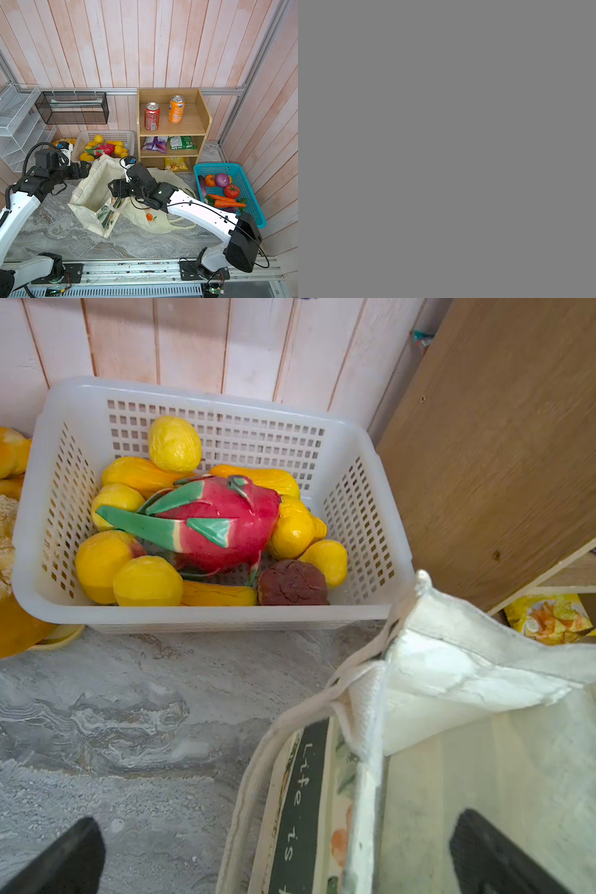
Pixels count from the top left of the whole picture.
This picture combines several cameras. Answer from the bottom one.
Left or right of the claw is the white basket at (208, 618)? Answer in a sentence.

To center on the white basket at (208, 618), the arm must translate left.

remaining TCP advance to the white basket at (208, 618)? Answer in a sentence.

Depth-wise, along the approach, the white basket at (208, 618) lies in front of the fingers by 7.8 inches.

